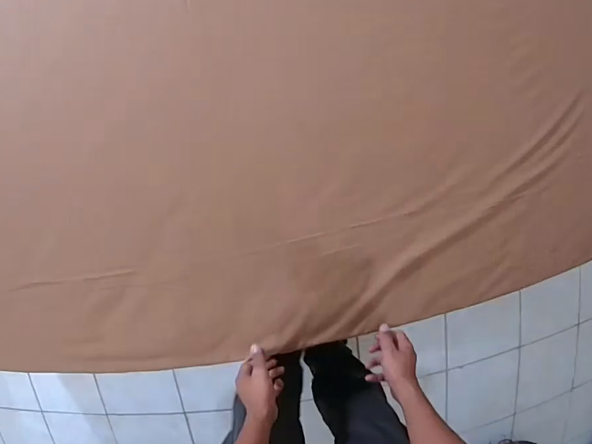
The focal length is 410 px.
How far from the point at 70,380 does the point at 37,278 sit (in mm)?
737

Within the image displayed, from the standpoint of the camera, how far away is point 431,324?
1.288 metres

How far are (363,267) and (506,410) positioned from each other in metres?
1.129

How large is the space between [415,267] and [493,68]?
1.296 ft

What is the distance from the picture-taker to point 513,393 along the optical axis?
1.305m

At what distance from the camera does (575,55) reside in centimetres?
65.6

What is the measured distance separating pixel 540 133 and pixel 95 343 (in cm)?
95.8

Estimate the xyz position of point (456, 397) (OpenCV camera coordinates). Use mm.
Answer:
(581, 623, 1291)

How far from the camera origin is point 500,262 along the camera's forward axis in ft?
2.362

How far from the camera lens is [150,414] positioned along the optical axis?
125.4 centimetres

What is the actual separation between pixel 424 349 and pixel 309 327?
752mm

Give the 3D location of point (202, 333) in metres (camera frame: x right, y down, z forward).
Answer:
(-0.169, 0.207, 0.724)

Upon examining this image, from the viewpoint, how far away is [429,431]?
0.528 meters

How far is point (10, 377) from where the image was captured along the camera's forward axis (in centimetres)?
119.7

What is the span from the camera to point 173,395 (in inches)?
49.24

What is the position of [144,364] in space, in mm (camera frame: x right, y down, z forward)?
(-293, 286, 738)

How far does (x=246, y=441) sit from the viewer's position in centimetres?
55.0

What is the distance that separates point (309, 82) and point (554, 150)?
1.630 ft
